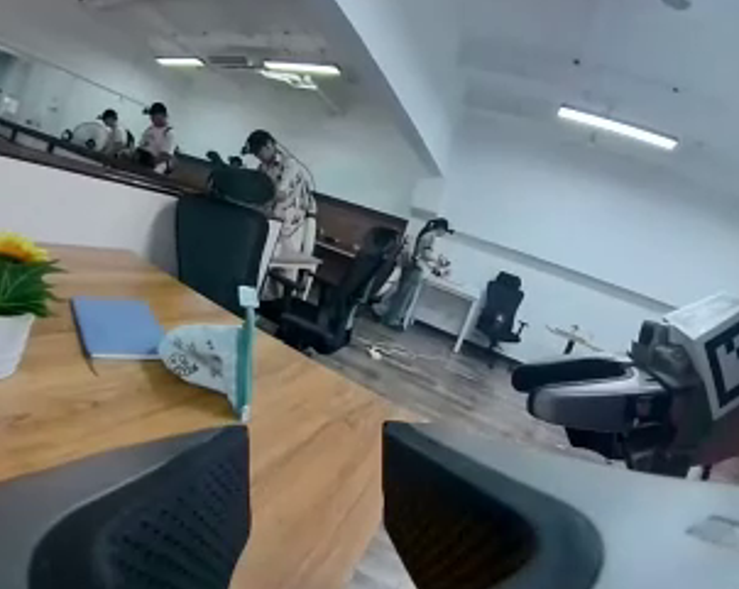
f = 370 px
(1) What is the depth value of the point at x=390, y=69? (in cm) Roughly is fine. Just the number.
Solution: 229
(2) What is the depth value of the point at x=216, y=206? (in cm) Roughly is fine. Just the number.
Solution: 119
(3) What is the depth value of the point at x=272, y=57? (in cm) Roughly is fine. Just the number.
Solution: 430
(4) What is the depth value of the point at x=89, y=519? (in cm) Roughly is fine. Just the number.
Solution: 6
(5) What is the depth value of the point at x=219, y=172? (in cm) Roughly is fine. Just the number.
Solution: 112
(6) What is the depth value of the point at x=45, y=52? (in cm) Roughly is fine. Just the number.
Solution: 332
